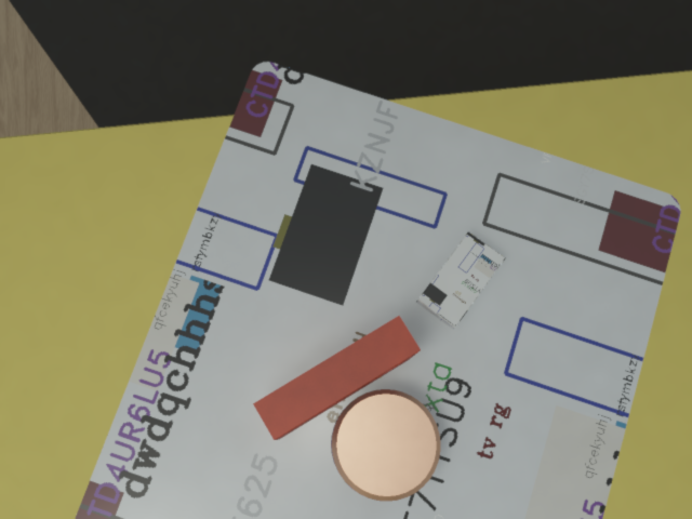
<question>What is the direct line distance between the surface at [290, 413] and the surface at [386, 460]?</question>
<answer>About 0.092 m.</answer>
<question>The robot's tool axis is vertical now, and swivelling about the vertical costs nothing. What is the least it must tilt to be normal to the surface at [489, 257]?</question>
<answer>About 0°.</answer>
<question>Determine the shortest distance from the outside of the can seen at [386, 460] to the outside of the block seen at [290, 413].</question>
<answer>About 0.004 m.</answer>
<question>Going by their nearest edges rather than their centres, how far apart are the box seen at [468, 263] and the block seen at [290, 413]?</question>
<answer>About 0.032 m.</answer>
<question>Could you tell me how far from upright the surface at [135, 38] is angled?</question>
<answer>About 0°.</answer>
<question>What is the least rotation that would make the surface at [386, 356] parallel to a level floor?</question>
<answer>About 0°.</answer>
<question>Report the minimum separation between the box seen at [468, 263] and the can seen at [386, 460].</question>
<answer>About 0.069 m.</answer>
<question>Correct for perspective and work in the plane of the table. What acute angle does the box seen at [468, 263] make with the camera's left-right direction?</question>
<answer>About 53°.</answer>
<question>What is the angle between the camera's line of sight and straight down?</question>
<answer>About 12°.</answer>
